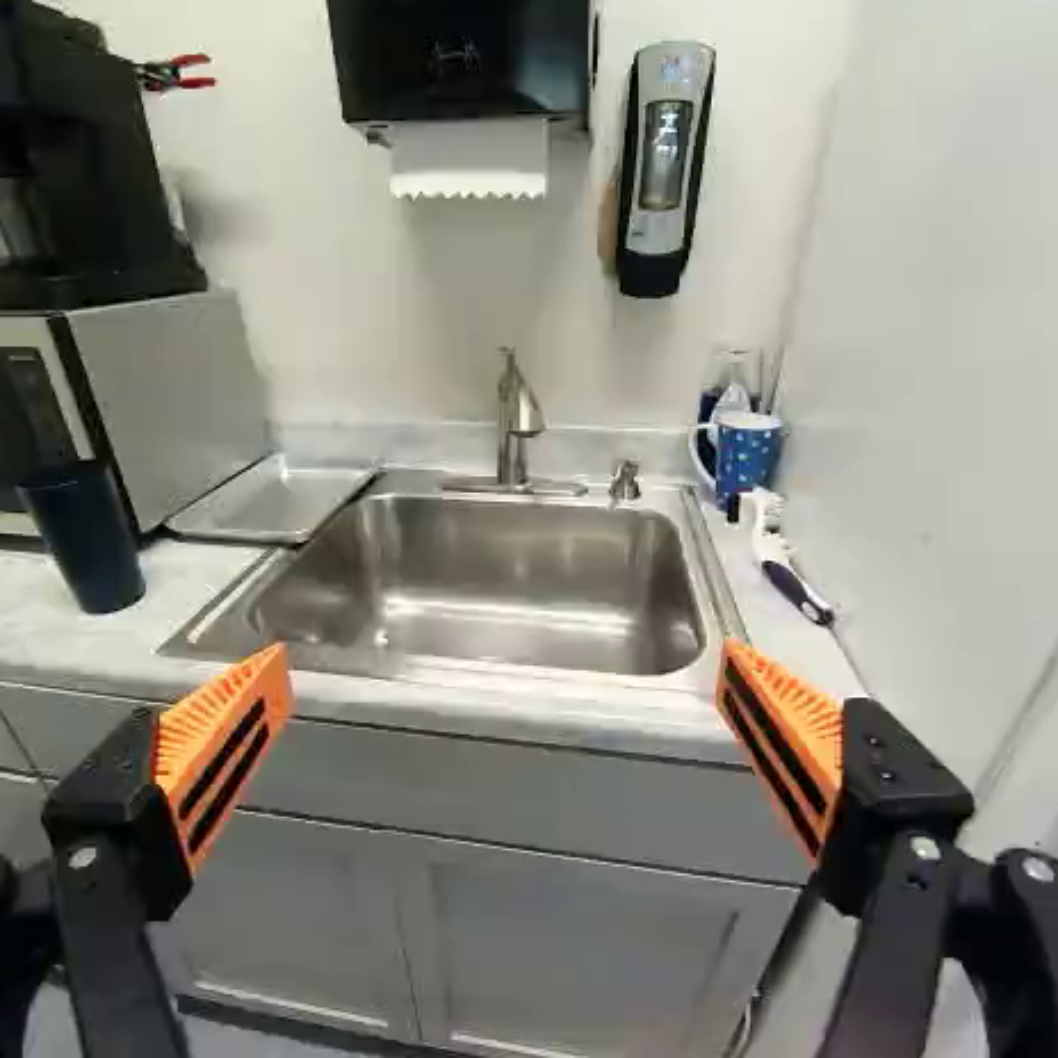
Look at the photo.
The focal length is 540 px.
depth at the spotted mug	785 mm
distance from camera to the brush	688 mm
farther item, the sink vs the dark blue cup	The sink
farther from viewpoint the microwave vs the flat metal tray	The flat metal tray
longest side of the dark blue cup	167 mm
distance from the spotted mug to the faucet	341 mm
